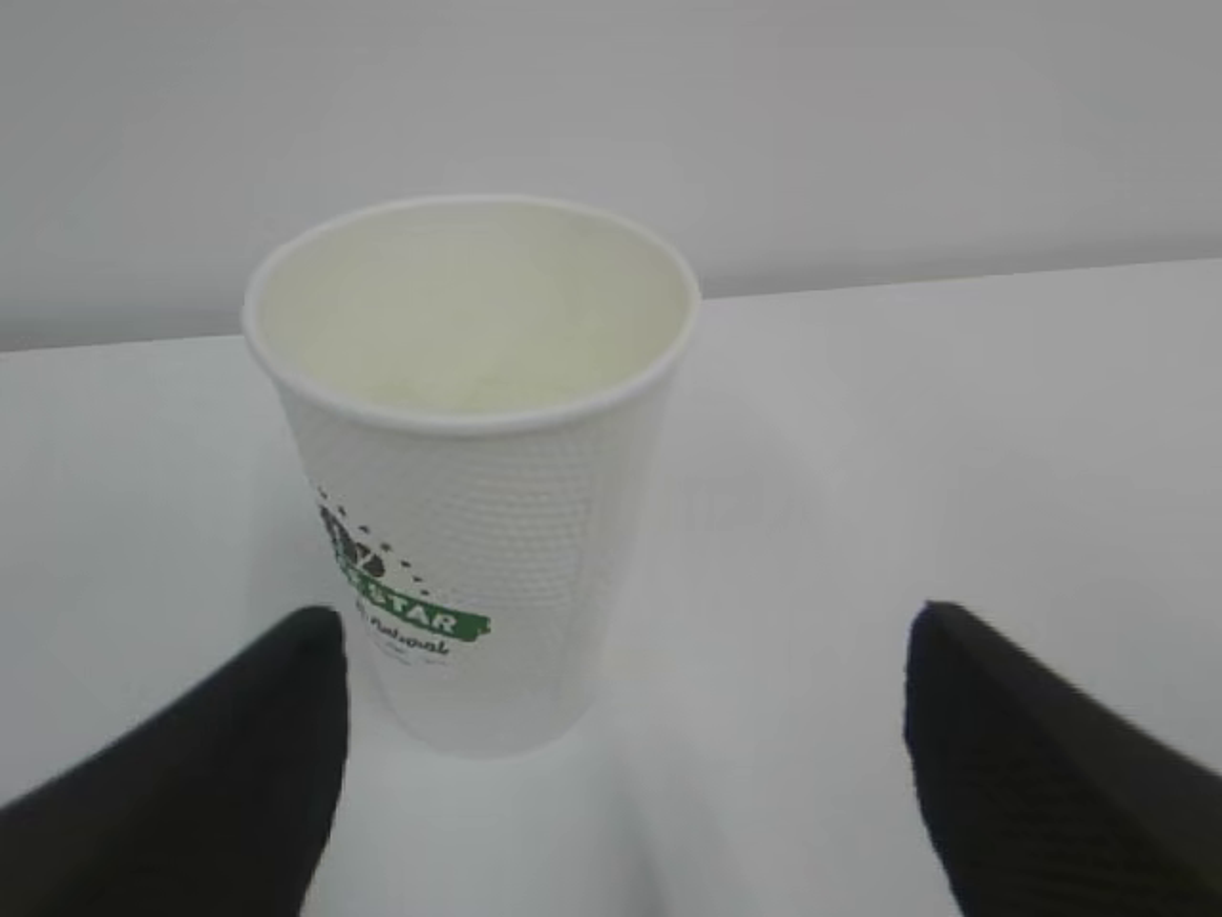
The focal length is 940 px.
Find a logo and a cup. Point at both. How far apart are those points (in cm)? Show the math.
Logo: at (382, 595), depth ≈ 19.1 cm
Cup: at (478, 495), depth ≈ 16.2 cm
Offset across the image ≈ 3.2 cm
Depth offset = 19.1 − 16.2 = 2.9 cm
Distance = √(offset across the image² + depth offset²) = √(3.2² + 2.9²) = 4.3 cm
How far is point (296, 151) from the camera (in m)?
0.361
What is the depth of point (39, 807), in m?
0.070
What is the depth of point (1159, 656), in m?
0.270
